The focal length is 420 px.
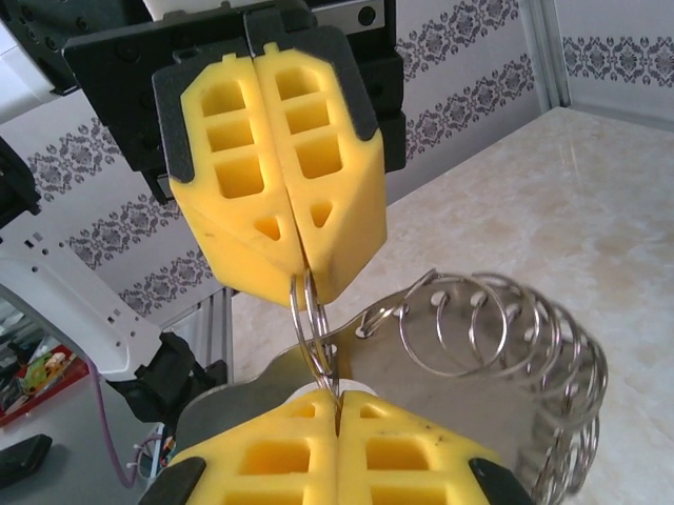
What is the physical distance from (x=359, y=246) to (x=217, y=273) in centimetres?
3.8

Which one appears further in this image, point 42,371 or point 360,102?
point 42,371

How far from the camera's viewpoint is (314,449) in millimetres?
67

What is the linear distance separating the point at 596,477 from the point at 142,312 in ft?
2.522

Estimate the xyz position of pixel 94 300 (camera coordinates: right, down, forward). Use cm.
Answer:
(-24.7, 4.4, 41.8)

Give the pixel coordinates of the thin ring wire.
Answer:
(314, 325)

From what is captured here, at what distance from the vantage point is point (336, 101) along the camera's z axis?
3.97 inches

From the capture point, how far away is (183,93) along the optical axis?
102mm

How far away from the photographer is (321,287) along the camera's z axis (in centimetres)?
9.1

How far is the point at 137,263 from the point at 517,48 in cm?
79.9

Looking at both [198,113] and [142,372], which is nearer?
[198,113]

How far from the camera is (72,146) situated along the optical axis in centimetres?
65.1

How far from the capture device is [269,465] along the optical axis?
0.238 feet

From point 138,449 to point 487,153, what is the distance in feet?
2.413

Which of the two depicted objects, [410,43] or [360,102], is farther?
[410,43]

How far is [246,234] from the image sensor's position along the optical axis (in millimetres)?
89

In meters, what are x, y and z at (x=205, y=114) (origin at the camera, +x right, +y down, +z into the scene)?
(-0.032, -0.035, 0.102)

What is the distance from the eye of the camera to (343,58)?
106mm
